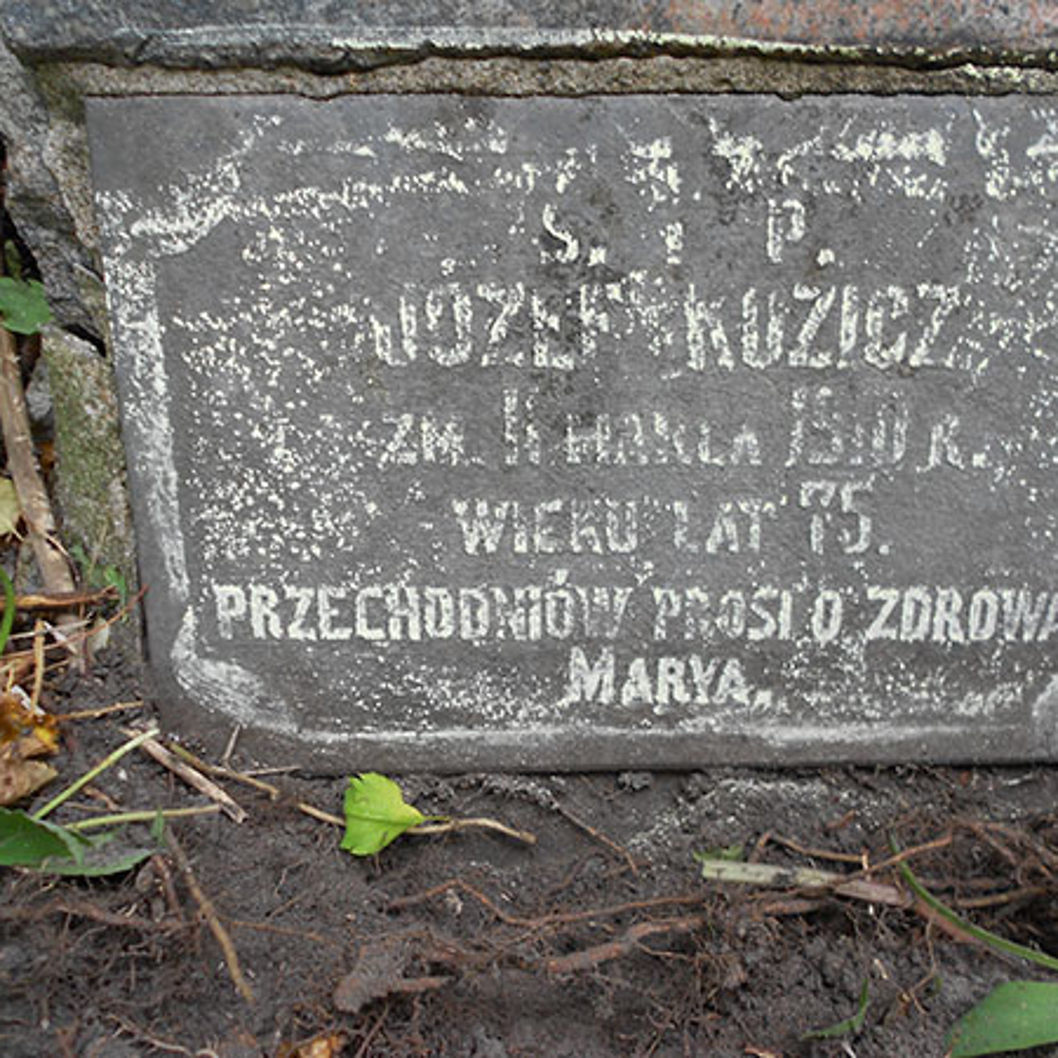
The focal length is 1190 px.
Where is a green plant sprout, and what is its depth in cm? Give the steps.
Pixel: (400, 817)
Edges: (346, 812), (534, 835)
Apparent size = √((534 − 346)² + (835 − 812)²) = 189 px
Physical size ≈ 7.6 cm
Depth = focal length × physical size ÷ apparent size = 1190 × 7.6 ÷ 189 = 47.9 cm
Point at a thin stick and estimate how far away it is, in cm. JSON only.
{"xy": [19, 417], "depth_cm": 50.7}
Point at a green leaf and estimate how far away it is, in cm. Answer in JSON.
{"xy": [12, 838], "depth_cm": 41.8}
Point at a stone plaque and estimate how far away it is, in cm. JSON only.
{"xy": [661, 417], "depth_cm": 46.6}
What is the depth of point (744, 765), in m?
0.502
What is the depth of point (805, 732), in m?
0.499
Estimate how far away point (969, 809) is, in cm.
50.1
